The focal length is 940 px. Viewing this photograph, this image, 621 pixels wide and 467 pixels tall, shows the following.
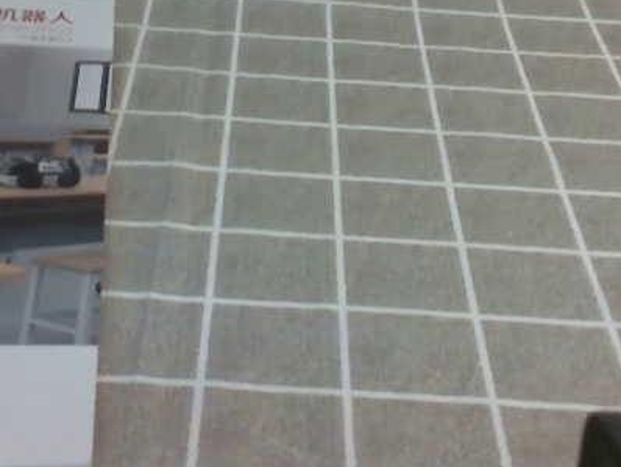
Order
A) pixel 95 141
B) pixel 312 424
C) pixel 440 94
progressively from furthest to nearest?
pixel 440 94 → pixel 95 141 → pixel 312 424

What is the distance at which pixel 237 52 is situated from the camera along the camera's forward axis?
0.47m

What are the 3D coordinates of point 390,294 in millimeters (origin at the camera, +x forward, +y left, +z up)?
(354, -30, -23)

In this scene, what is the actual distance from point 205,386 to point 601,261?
170mm

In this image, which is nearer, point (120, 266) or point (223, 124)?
point (120, 266)

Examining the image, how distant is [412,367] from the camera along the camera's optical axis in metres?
0.33

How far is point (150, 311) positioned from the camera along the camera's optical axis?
334mm

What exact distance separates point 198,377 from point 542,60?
0.896ft

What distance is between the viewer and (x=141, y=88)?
17.33 inches

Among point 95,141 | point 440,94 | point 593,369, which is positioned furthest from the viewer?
point 440,94

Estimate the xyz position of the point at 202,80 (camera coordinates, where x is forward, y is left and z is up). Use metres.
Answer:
(0.450, 0.052, 0.073)

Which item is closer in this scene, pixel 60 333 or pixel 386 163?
pixel 60 333

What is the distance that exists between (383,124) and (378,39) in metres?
0.08

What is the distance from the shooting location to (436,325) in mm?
345

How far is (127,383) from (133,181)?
107 mm

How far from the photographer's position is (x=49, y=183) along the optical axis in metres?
0.37

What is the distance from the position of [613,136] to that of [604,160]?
21 millimetres

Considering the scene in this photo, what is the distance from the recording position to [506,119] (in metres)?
0.45

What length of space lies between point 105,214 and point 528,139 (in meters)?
0.20

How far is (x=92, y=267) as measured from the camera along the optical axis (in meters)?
0.34

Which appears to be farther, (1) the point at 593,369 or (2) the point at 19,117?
(2) the point at 19,117

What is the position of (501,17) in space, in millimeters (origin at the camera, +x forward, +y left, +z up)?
(521, -104, 117)

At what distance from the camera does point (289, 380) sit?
0.32 meters
